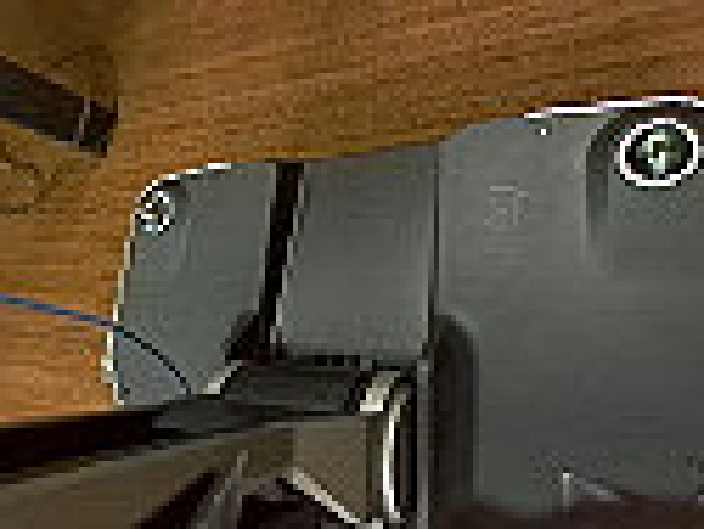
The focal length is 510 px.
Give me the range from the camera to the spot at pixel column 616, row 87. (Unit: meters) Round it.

0.59 m

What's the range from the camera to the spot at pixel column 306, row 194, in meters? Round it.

0.61 m

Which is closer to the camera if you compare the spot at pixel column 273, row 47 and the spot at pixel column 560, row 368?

The spot at pixel column 560, row 368

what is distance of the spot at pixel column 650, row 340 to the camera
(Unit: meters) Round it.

0.40 m

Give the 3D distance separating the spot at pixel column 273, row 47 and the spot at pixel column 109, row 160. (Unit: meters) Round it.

0.42 m

